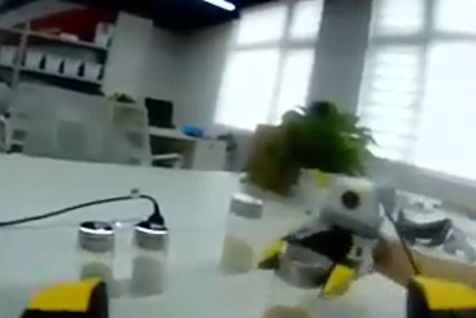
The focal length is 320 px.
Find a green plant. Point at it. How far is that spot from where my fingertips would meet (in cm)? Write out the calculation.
Where the fingertips would meet: pixel (252, 267), depth: about 12.4 cm
Green plant: pixel (322, 136), depth: about 110.4 cm
Forward = object depth - fingertip depth = 110.4 - 12.4 = 98.0 cm
Right of the fingertips: about 22.9 cm
Down from the fingertips: about -7.7 cm
Distance = sqrt(forward^2 + right^2 + down^2) = sqrt(98.0^2 + 22.9^2 + (-7.7)^2) = 100.9 cm
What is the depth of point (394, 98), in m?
2.59
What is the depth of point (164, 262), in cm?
38.2
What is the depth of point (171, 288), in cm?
40.4
